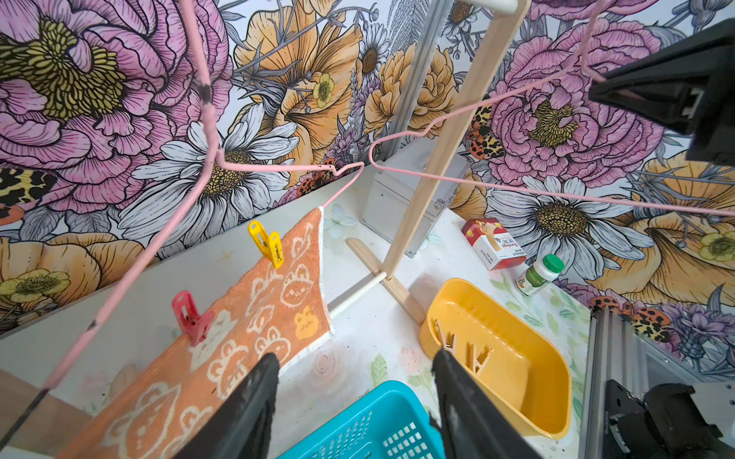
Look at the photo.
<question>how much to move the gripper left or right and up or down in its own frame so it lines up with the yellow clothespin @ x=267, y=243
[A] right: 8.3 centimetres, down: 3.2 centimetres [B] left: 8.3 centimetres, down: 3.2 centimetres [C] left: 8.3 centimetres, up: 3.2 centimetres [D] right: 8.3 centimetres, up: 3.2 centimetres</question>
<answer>B</answer>
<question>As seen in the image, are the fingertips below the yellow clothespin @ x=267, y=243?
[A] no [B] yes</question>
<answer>B</answer>
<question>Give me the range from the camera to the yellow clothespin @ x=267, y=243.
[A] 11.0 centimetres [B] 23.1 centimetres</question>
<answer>B</answer>
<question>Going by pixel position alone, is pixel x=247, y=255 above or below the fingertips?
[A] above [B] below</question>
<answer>A</answer>
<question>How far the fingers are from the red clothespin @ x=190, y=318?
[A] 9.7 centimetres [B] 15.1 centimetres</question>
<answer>B</answer>
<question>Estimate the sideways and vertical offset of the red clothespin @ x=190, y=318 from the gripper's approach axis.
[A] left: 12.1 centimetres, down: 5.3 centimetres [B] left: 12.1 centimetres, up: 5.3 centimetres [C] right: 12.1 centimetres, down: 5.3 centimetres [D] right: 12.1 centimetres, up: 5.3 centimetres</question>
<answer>A</answer>
